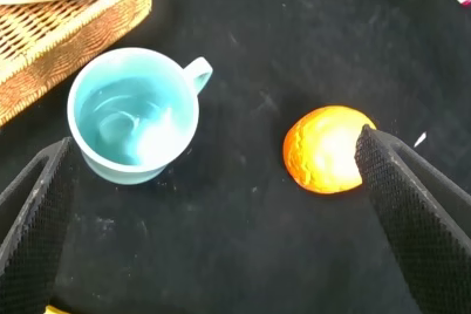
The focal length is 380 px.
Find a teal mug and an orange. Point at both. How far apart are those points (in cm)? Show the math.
Teal mug: pixel (135, 90), depth ≈ 28.5 cm
Orange: pixel (322, 137), depth ≈ 28.9 cm
Offset in the image plane ≈ 14.7 cm
Depth offset = 28.9 - 28.5 = 0.4 cm
Total distance = sqrt(offset in the image plane^2 + depth offset^2) = sqrt(14.7^2 + 0.4^2) = 14.7 cm
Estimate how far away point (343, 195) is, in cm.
35.1
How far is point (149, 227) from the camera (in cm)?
30.9
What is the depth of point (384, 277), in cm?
34.2
